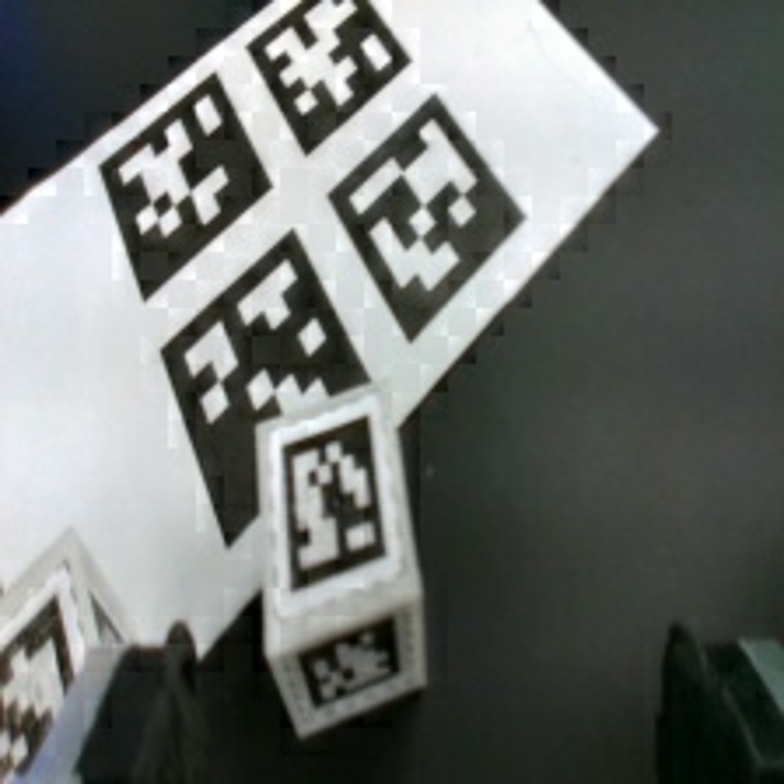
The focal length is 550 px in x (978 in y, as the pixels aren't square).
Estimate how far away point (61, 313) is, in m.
0.179
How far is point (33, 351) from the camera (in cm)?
17.4
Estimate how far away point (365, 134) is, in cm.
19.8
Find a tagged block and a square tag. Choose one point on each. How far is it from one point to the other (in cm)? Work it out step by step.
Tagged block: pixel (344, 617), depth ≈ 10.6 cm
Square tag: pixel (173, 190), depth ≈ 19.5 cm
Difference in the image plane ≈ 9.4 cm
Depth difference = 19.5 - 10.6 = 8.9 cm
Total distance = sqrt(difference in the image plane^2 + depth difference^2) = sqrt(9.4^2 + 8.9^2) = 12.9 cm
